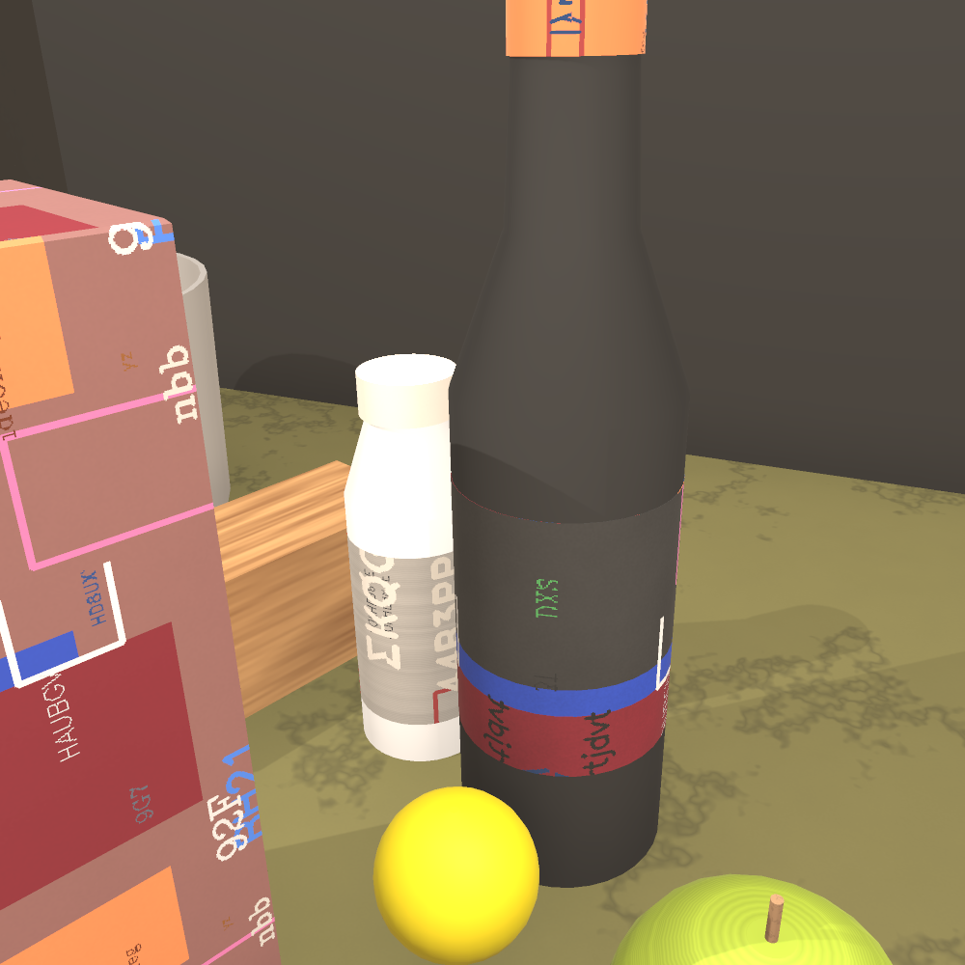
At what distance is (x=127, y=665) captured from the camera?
174 millimetres

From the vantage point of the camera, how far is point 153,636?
176 mm

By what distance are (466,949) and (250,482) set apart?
33.5cm

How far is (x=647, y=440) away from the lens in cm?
22.4

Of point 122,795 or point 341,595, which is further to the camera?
point 341,595

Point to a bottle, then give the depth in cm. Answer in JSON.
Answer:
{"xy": [569, 459], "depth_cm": 22.1}

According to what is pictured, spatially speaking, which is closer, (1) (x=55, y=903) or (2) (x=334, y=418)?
(1) (x=55, y=903)

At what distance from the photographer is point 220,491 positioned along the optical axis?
49.2 cm

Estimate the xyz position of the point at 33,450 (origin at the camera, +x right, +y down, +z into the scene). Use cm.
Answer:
(-6.9, -0.5, 15.1)

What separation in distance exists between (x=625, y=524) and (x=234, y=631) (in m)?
0.161

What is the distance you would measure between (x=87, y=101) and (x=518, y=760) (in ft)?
1.788

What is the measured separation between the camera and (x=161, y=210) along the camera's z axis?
0.632 m

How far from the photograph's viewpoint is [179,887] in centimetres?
19.8

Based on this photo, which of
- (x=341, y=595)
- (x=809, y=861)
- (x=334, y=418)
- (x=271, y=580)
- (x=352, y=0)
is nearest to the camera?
(x=809, y=861)

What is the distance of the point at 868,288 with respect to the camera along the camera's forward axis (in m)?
0.479

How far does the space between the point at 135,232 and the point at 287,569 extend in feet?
0.663

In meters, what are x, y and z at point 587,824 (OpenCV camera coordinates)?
(0.028, 0.093, 0.267)

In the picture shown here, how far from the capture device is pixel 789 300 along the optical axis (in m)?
0.497
